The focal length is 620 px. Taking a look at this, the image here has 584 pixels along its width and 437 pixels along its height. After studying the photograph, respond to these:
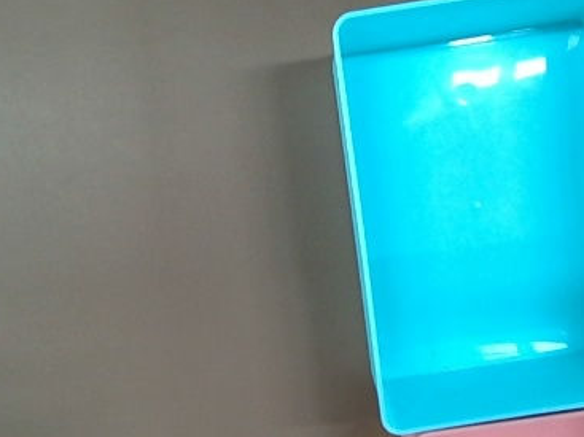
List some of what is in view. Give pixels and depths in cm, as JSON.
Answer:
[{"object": "blue bin", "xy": [357, 210], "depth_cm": 46.4}]

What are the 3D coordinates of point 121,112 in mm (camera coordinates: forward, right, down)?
(550, -151, -94)

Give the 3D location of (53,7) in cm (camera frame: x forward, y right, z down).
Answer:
(54.2, -20.7, -18.3)

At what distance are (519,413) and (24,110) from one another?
1.606 ft

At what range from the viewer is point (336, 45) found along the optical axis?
17.96 inches

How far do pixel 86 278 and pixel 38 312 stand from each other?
5.6cm

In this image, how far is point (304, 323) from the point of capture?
0.57 meters

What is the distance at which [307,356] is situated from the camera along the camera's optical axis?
571 mm

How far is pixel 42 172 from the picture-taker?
551 millimetres

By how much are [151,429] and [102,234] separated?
193mm

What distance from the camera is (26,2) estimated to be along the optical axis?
54.1 cm

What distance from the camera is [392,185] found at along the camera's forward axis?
1.848ft

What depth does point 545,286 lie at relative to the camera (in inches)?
22.58

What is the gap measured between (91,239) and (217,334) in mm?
145

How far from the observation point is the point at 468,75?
22.00 inches
